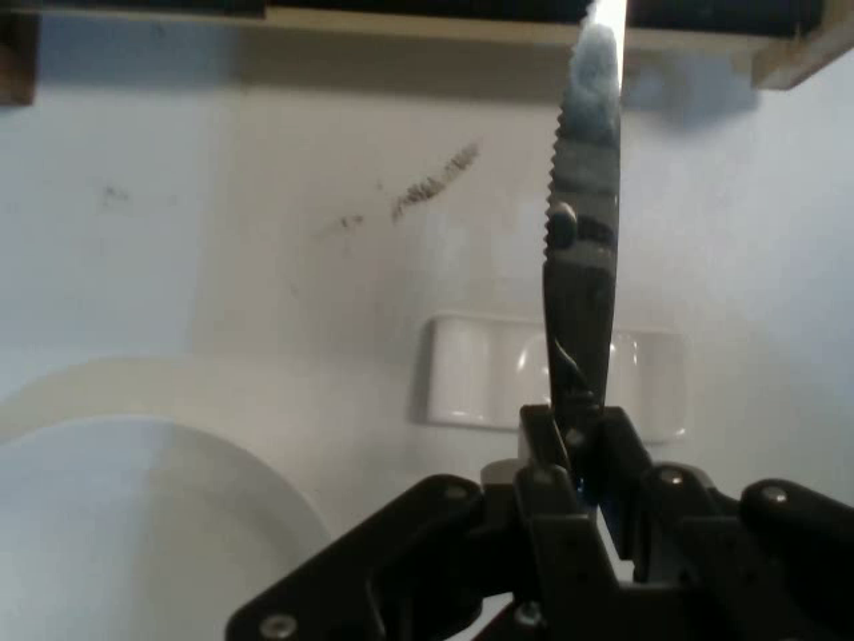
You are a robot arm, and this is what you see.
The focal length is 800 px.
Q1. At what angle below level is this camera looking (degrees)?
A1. 88°

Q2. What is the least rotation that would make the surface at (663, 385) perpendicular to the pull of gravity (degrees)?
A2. 3°

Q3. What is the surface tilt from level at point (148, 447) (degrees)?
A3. 40°

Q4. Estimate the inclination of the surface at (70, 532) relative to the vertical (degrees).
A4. 69°

